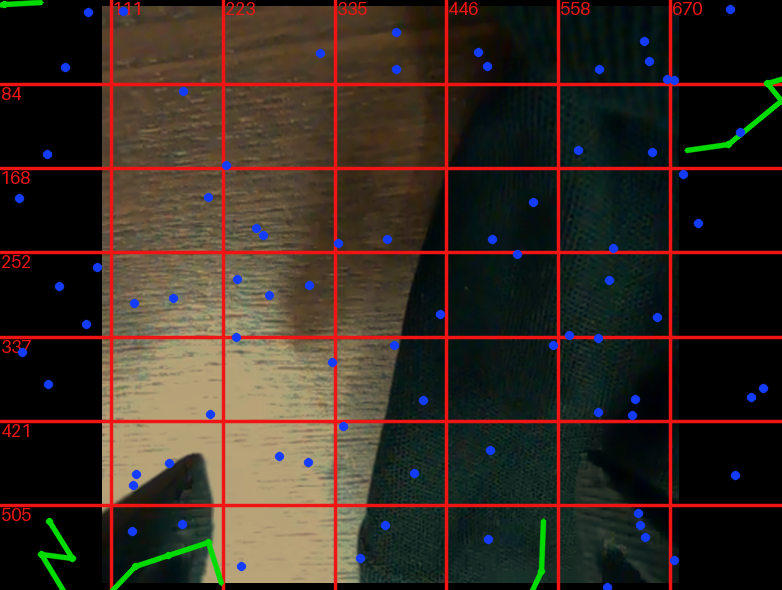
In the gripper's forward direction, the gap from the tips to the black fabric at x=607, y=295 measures 0.010 m.
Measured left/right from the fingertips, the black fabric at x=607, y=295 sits 0.037 m right.
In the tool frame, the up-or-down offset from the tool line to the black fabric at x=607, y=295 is 0.033 m up.
